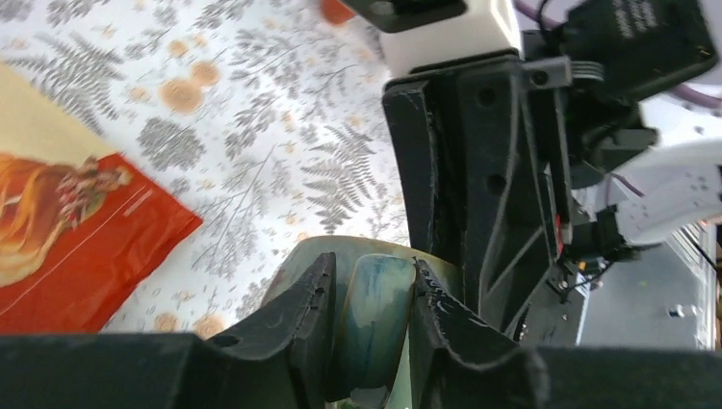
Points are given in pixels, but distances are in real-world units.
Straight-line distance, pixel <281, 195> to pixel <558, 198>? Around 13.5 in.
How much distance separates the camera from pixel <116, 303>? Around 13.8 in.
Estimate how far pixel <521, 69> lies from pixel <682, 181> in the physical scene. Around 18.4 in.
